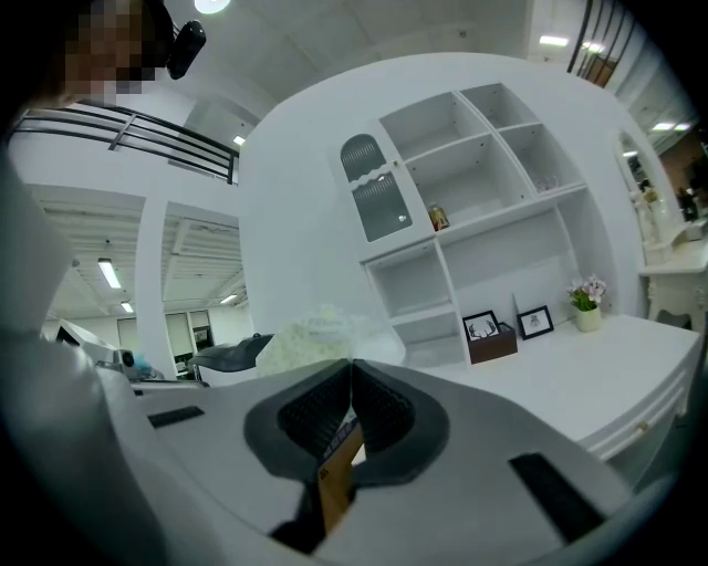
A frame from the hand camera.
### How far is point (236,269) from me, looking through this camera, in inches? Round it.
133 inches.

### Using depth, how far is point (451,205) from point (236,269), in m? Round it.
Around 4.17 metres.

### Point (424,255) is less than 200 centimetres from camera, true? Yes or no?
yes

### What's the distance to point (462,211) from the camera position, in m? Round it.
Estimated at 0.68 metres.

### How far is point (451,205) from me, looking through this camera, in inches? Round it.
Estimated at 28 inches.

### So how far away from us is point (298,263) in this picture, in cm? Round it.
The depth is 117 centimetres.

